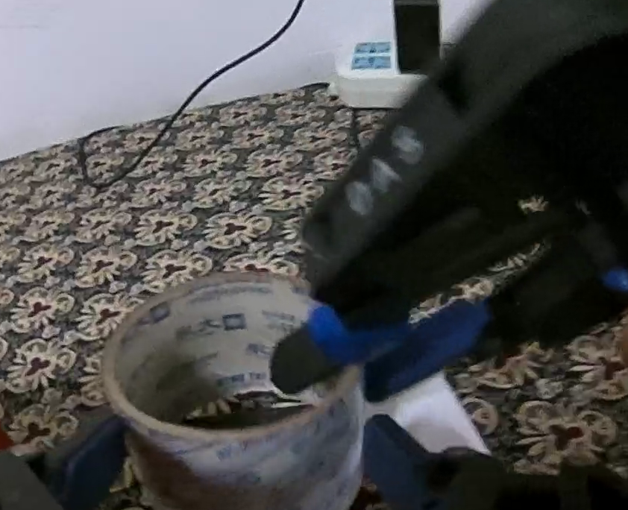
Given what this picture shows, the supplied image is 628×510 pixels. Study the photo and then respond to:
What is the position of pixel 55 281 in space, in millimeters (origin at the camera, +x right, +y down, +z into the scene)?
(-165, 16, 328)

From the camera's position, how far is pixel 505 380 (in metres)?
0.24

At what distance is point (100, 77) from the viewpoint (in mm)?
481

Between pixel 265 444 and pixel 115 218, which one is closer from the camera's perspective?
pixel 265 444

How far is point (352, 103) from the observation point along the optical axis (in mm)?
467

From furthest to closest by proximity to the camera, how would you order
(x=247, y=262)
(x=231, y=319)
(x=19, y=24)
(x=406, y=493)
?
1. (x=19, y=24)
2. (x=247, y=262)
3. (x=231, y=319)
4. (x=406, y=493)

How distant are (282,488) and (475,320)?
0.249 feet

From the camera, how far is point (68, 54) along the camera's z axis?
46.1cm

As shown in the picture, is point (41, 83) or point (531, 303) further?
point (41, 83)

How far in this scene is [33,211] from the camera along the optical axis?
1.328ft

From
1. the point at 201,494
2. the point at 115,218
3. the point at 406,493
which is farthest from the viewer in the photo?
the point at 115,218

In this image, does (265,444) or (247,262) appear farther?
(247,262)

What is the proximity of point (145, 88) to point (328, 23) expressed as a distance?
0.608 feet

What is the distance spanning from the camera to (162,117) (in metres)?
0.51

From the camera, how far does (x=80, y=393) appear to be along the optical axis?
0.25 meters

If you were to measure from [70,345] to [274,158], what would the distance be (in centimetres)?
21.2

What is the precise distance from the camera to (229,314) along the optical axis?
18.5 cm

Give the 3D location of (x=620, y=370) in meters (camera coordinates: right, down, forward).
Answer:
(0.147, 0.052, 0.232)

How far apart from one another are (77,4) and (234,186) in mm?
243

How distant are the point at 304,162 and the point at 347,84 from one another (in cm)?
9.8

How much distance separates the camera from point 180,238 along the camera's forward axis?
0.35 m

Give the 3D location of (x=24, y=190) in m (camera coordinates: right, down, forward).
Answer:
(-0.249, -0.059, 0.433)

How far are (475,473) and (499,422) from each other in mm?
141
